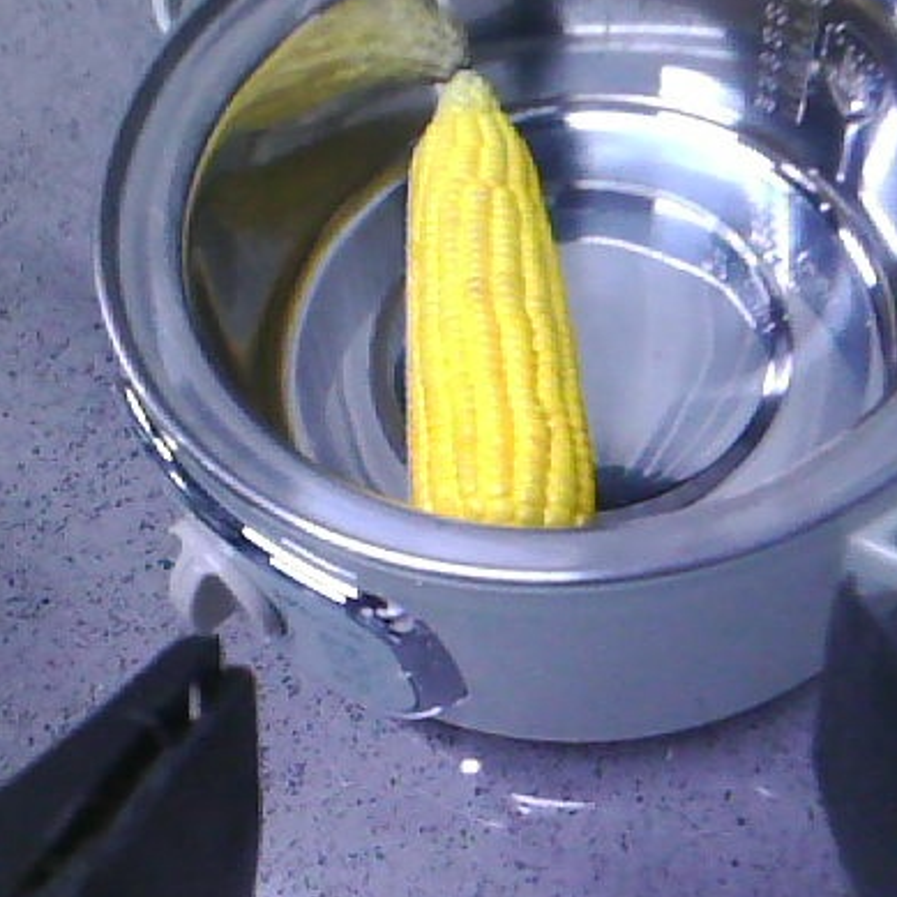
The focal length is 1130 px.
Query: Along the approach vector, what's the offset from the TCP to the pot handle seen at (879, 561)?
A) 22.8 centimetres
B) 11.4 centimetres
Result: B) 11.4 centimetres
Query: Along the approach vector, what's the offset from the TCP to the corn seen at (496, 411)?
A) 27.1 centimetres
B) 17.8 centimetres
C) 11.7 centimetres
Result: B) 17.8 centimetres
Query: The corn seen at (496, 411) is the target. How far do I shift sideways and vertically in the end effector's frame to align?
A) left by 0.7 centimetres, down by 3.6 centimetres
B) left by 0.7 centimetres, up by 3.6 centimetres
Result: A) left by 0.7 centimetres, down by 3.6 centimetres
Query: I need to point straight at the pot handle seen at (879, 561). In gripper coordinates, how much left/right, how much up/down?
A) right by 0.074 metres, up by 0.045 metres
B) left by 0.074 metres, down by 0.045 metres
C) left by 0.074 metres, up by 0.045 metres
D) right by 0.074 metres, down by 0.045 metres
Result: D) right by 0.074 metres, down by 0.045 metres
